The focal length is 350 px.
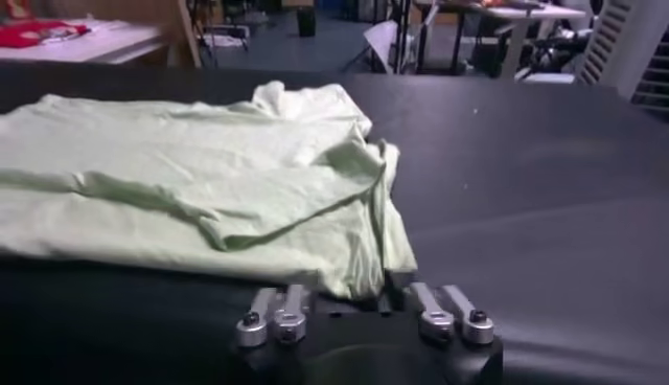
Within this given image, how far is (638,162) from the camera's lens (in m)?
0.404

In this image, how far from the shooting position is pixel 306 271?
25.4cm

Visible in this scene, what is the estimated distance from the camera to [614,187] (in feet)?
1.185

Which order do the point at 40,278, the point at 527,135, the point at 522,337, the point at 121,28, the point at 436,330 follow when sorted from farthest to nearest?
the point at 121,28 → the point at 527,135 → the point at 40,278 → the point at 522,337 → the point at 436,330

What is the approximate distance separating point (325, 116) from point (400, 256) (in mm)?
290

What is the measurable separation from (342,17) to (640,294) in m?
6.933

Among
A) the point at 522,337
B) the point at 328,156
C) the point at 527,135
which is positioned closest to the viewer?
the point at 522,337

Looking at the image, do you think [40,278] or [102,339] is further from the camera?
[40,278]

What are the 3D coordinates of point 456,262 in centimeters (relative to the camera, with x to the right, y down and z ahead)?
(9.6, 5.1, 27.7)

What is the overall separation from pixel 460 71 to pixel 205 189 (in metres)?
3.686

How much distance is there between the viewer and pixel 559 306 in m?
0.241

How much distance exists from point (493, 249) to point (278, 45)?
477.3cm

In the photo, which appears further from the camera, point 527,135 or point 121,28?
point 121,28

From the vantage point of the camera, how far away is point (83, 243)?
0.930ft

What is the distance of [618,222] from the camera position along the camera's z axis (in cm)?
31.5

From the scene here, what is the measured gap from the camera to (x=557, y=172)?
15.25 inches

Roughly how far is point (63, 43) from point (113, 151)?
2.669 ft

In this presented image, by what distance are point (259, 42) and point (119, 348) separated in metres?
5.045

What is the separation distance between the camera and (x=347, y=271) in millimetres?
258

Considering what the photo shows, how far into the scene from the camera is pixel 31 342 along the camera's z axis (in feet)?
0.741

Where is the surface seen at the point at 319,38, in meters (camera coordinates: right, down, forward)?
(-0.248, -2.267, 4.876)

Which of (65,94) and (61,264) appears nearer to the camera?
(61,264)

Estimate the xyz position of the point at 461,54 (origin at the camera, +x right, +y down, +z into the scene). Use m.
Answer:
(1.388, -1.590, 3.811)
